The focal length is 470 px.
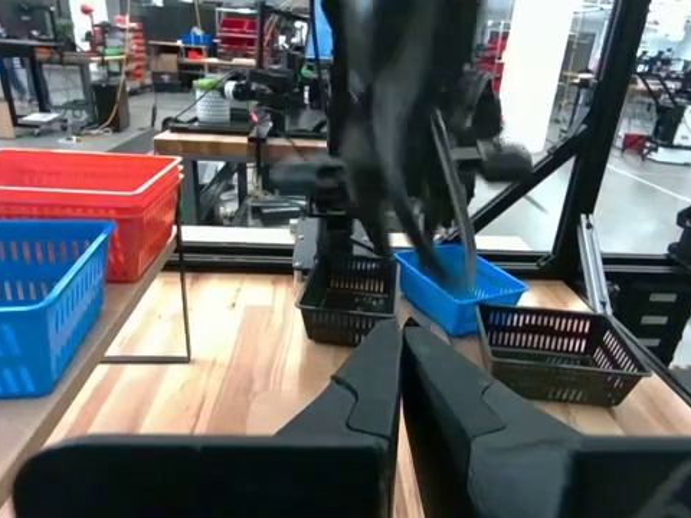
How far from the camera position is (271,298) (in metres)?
0.627

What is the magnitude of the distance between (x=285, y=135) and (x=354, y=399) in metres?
1.743

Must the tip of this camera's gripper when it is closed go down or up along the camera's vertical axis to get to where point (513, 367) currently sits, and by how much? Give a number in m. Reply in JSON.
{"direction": "down", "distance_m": 0.086}

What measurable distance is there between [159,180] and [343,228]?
1.169ft

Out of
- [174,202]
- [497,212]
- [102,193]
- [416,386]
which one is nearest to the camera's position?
[416,386]

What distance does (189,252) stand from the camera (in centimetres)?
71.7

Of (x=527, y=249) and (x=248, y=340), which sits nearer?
(x=248, y=340)

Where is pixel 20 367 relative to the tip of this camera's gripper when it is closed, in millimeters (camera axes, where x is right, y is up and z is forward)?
(-171, -32, 119)

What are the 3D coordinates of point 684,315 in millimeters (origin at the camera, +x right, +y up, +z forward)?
(561, -94, 740)

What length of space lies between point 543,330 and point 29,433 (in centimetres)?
49.1

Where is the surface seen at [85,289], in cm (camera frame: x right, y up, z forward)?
(-14.8, -1.8, 27.1)

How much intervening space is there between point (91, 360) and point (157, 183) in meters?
0.136

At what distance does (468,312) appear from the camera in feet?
1.781

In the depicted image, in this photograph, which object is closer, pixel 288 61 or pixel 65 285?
pixel 65 285

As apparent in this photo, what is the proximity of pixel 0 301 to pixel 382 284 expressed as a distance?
0.442 meters

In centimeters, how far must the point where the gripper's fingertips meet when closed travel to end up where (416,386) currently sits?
2.7

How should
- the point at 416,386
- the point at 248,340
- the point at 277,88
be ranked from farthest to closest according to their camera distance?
the point at 277,88 → the point at 248,340 → the point at 416,386

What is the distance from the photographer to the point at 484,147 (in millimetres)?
271

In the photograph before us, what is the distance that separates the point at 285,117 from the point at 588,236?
134.4cm

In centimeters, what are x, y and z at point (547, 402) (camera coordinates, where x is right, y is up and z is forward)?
(20.4, -14.4, 45.8)

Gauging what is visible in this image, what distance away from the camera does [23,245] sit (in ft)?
1.041

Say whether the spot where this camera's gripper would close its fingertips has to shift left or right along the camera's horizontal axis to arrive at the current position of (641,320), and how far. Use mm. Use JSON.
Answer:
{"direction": "right", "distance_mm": 472}

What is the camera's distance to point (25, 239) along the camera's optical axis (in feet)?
1.035

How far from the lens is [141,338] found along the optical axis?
1.750 ft

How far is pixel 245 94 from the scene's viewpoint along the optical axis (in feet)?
5.229

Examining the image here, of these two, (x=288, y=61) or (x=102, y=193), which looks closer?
(x=102, y=193)

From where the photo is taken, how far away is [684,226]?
2.428ft
